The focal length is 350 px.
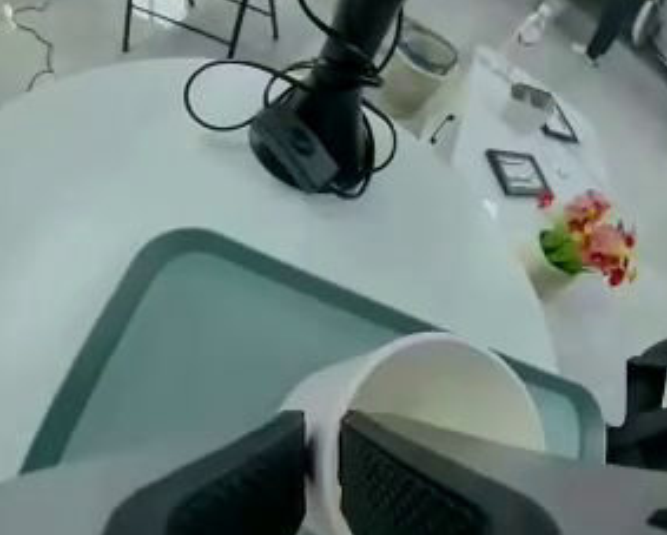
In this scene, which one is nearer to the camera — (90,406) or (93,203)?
(90,406)

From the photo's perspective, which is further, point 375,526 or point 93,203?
point 93,203

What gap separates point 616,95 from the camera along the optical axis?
2.60 m

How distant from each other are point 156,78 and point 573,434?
0.43 m

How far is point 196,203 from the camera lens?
8.36 inches

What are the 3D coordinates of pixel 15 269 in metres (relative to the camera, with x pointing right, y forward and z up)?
(-0.178, 0.159, -0.004)

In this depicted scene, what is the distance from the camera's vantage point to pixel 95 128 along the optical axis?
208 mm

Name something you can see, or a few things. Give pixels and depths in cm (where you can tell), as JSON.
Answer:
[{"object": "teal tray", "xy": [156, 335], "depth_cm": 17.2}, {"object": "mug", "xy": [441, 392]}]

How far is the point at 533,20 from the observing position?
30.44 inches

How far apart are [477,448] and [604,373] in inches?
27.91

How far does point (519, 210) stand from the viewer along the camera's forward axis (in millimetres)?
674

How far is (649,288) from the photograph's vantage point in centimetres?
157.0

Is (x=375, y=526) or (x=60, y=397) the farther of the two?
(x=60, y=397)

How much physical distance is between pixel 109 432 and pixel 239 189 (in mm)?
160

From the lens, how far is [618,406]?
56.2 centimetres

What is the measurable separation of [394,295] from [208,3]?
167.2 cm

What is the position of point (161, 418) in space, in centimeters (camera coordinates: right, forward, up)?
(-8.3, 15.8, -7.5)

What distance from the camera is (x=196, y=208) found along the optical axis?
21.1 centimetres
